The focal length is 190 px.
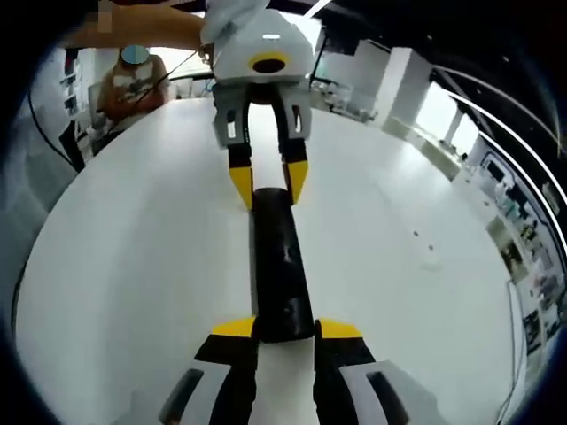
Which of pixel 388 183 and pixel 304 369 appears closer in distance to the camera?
pixel 304 369

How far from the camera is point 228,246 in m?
0.16

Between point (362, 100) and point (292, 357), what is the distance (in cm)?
336.6

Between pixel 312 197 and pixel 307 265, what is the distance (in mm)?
99

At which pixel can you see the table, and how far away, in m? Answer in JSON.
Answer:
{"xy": [133, 266], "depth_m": 0.125}

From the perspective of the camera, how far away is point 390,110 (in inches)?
96.44

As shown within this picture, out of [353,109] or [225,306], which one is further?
[353,109]

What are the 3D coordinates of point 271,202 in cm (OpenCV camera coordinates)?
(-1.2, -2.2, 17.4)

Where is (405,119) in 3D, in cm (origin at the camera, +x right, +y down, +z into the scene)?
(224.9, -198.3, 254.7)

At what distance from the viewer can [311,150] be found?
1.115 feet

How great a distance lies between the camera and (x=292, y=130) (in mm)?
154

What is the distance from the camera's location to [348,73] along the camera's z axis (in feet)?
7.24

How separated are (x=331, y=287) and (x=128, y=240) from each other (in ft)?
0.66

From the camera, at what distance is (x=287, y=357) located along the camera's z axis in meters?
0.11

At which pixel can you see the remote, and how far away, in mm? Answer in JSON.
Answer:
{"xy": [280, 257], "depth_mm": 133}

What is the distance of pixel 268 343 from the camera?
0.379 feet

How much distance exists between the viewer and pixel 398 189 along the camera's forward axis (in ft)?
1.04

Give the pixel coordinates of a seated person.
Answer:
[133,84]

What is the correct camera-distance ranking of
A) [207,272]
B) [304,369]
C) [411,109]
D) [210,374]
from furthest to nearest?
1. [411,109]
2. [207,272]
3. [304,369]
4. [210,374]

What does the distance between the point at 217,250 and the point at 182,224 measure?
50 mm
